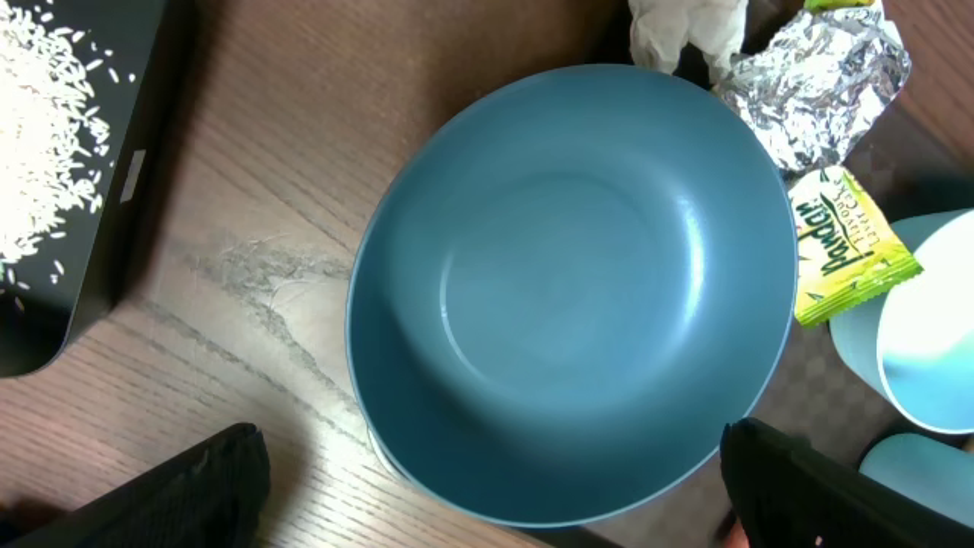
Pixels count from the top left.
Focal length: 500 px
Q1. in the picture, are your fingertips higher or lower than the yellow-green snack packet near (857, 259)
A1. Lower

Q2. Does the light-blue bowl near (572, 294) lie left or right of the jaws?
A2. Right

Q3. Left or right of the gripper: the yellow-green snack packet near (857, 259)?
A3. Right

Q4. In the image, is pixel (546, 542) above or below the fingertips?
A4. Below

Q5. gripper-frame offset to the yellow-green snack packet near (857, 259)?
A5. Right: 174 millimetres / down: 23 millimetres / forward: 141 millimetres

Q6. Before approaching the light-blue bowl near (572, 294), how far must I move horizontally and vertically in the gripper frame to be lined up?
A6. Right: 43 millimetres / down: 50 millimetres

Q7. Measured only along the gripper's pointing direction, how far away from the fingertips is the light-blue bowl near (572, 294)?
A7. Approx. 156 millimetres

